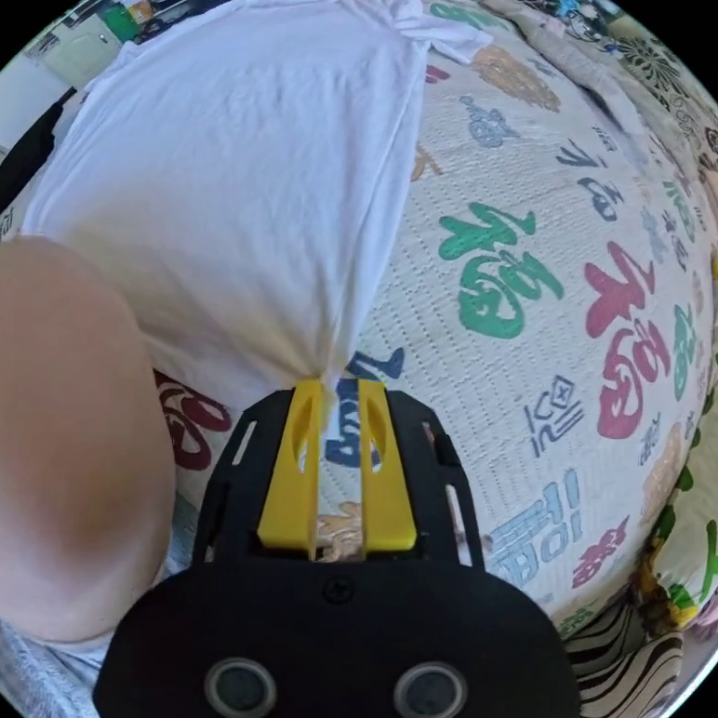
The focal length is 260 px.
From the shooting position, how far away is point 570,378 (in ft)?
0.597

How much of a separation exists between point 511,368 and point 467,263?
0.081 metres

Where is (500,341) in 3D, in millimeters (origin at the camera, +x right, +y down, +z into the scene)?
(102, -14, 174)

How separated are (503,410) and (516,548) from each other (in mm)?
152

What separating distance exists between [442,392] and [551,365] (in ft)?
0.331

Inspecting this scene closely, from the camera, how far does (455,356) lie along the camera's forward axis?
173mm

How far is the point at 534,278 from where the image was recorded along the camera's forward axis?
17.5 cm

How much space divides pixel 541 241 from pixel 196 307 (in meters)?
0.271

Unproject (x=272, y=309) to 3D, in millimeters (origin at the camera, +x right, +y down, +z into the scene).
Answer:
(-56, -33, 164)

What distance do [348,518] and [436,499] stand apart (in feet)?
0.458

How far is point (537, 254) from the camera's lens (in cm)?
17.5

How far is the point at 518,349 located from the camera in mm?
176

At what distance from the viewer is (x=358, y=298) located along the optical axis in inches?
6.57

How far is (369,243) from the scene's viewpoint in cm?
16.5

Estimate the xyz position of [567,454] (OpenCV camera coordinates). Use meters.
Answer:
(0.195, 0.081, 0.187)

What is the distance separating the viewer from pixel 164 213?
0.156 m

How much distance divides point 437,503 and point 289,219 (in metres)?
0.181

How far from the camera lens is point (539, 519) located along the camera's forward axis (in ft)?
0.619
